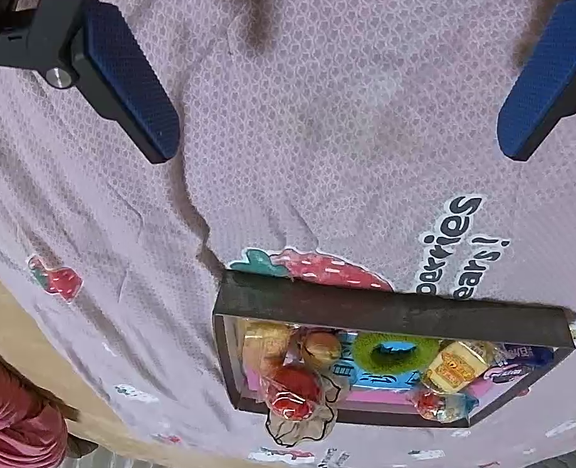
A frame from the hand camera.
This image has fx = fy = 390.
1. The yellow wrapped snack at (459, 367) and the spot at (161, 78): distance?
Roughly 30.3cm in a straight line.
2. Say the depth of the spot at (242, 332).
The spot at (242, 332) sits about 29.3cm away.
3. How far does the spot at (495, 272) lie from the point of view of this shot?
That's 24.4cm.
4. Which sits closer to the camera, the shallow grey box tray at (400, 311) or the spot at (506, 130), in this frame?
Should be the spot at (506, 130).
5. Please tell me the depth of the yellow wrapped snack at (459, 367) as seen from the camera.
The camera is 29.0cm from the yellow wrapped snack at (459, 367).
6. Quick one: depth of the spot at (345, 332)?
Estimated at 32.2cm.
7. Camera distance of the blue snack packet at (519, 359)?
28.5cm or so.
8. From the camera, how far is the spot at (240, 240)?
I'd say 24.8cm.
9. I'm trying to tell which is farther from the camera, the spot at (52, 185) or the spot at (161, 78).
It's the spot at (52, 185).
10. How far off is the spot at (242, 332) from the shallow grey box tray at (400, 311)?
About 12.3cm, straight-line.
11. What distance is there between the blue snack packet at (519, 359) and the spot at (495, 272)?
I'd say 11.1cm.
